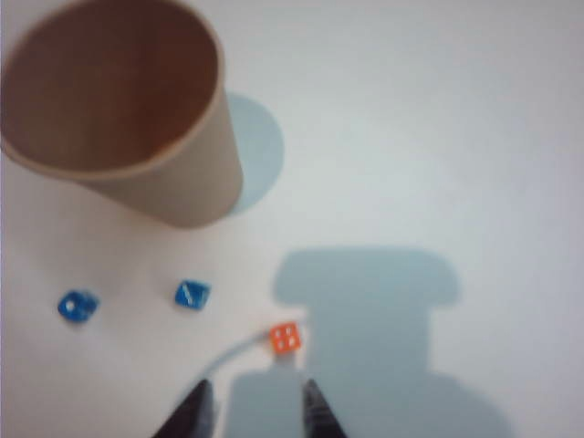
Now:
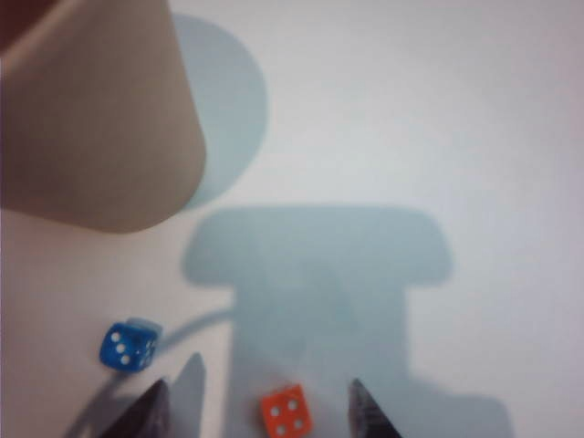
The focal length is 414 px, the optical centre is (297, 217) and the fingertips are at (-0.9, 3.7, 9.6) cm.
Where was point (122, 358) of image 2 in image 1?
[189, 300]
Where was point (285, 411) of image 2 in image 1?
[283, 334]
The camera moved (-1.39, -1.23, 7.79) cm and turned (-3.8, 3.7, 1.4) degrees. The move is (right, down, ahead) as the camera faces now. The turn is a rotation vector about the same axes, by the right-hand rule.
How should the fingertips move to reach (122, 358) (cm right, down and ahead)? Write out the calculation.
Same point in image 1: (189, 300)
Lens distortion: small
Corrected for the turn = (189, 300) rotated by (3.8, -3.7, -1.4) degrees = (163, 276)
Parallax in y = 276 - 358 = -82 px
Pixels from centre = 276 - 217 = 59 px
Depth = (focal length * move down - pixels from centre * move ahead) / parallax = (414 * (-1.23) - 59 * 7.79) / (-82) = (-509.22 - 459.61) / (-82) = -968.83 / (-82) = 11.8 cm
Right of the camera = (x - centre x) * depth / focal length = (122 - 297) * 11.8 / 414 = -5.0 cm
Down from the camera = (y - centre y) * depth / focal length = (358 - 217) * 11.8 / 414 = 4.0 cm
Offset = (right, down, depth) - fingertips = (-5.0, 4.0, 11.8) - (-0.9, 3.7, 9.6) = (-4.1, 0.3, 2.2) cm
If I closed now, would that point be between the fingertips? no
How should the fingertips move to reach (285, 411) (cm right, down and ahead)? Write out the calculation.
Same point in image 1: (283, 334)
Lens distortion: small
Corrected for the turn = (283, 334) rotated by (3.8, -3.7, -1.4) degrees = (259, 306)
Parallax in y = 306 - 411 = -105 px
Pixels from centre = 306 - 217 = 89 px
Depth = (focal length * move down - pixels from centre * move ahead) / parallax = (414 * (-1.23) - 89 * 7.79) / (-105) = (-509.22 - 693.31) / (-105) = -1202.53 / (-105) = 11.5 cm
Right of the camera = (x - centre x) * depth / focal length = (285 - 297) * 11.5 / 414 = -0.3 cm
Down from the camera = (y - centre y) * depth / focal length = (411 - 217) * 11.5 / 414 = 5.4 cm
Offset = (right, down, depth) - fingertips = (-0.3, 5.4, 11.5) - (-0.9, 3.7, 9.6) = (0.6, 1.7, 1.9) cm
If I closed now, would that point be between the fingertips? no
